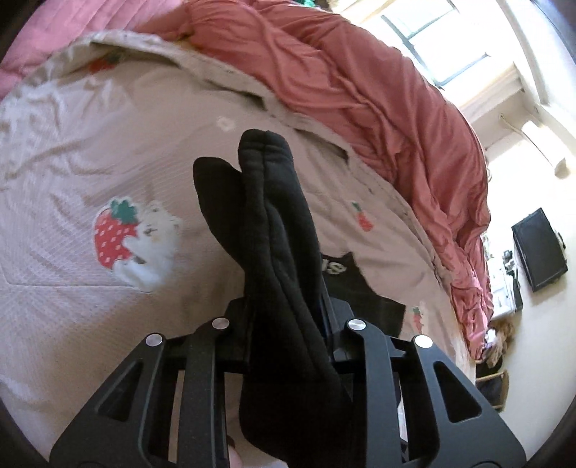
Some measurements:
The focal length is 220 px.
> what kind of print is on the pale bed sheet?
it has strawberries and a little white cartoon character on it.
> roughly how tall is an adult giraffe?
around 5 metres
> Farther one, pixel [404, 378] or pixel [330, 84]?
pixel [330, 84]
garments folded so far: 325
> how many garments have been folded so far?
325 garments have been folded so far.
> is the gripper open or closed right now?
it looks mostly closed, with dark fabric held between its jaws.
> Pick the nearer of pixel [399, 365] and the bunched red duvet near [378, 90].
pixel [399, 365]
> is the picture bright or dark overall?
bright
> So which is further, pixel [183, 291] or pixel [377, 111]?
pixel [377, 111]
